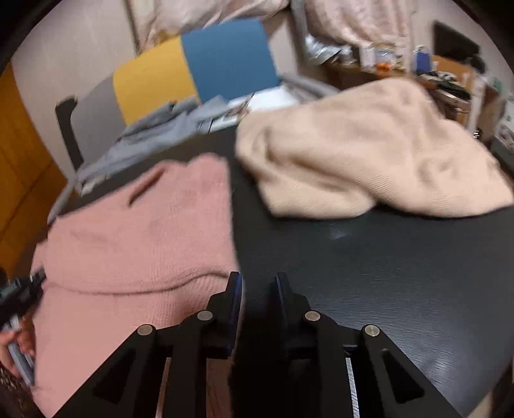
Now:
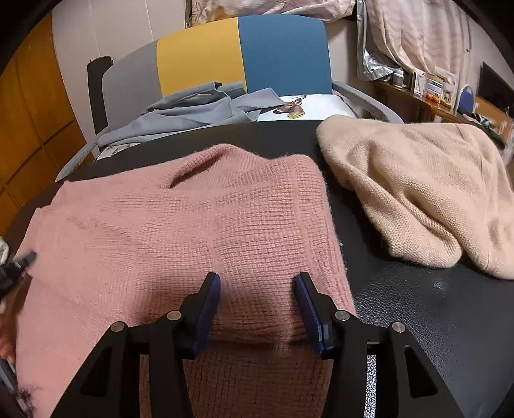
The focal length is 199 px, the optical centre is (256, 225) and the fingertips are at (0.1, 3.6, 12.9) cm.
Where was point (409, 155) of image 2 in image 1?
[304, 127]
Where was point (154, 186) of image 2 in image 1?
[117, 206]
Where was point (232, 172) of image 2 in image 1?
[167, 182]
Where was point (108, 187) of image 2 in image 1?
[88, 214]
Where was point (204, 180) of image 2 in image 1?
[150, 194]
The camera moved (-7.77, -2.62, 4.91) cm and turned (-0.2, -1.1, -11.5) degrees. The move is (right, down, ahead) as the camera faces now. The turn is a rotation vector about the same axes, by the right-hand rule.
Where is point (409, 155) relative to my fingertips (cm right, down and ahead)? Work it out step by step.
Match in image 1: (304, 127)
Lens distortion: too large to triangulate
Estimated depth ≈ 14.4 cm
Right of the camera ≈ 15.3 cm
Down from the camera ≈ -7.0 cm
Offset = (right, down, depth) - fingertips = (15.3, -7.0, 14.4) - (0.1, 3.6, 12.9) = (15.2, -10.6, 1.5) cm
If I closed now, would that point be between the fingertips? no
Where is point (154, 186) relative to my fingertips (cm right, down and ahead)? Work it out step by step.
Match in image 1: (117, 206)
Lens distortion: too large to triangulate
Estimated depth ≈ 18.0 cm
Right of the camera ≈ -10.4 cm
Down from the camera ≈ -4.0 cm
Offset = (right, down, depth) - fingertips = (-10.4, -4.0, 18.0) - (0.1, 3.6, 12.9) = (-10.5, -7.6, 5.1) cm
If I closed now, would that point be between the fingertips? no
